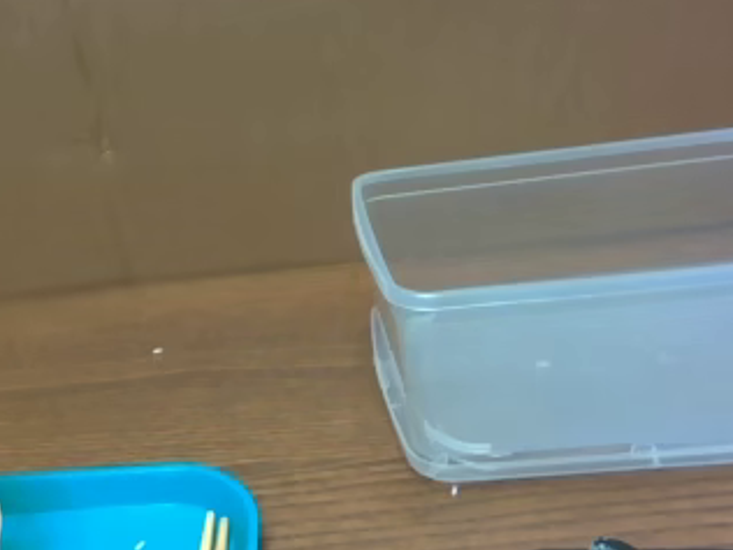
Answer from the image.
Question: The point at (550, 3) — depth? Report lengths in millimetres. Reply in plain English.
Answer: Roughly 567 millimetres.

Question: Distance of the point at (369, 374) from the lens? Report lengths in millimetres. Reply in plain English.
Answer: I'd say 479 millimetres.

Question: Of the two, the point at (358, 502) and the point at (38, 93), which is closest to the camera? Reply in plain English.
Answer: The point at (358, 502).

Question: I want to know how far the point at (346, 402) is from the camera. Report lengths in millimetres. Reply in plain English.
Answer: 452 millimetres from the camera.

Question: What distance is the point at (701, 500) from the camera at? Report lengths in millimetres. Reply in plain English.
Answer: Somewhere near 368 millimetres.

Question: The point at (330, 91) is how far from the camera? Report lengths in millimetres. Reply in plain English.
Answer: Roughly 577 millimetres from the viewpoint.

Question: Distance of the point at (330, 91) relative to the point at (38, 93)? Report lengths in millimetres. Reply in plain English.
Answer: Roughly 226 millimetres in a straight line.

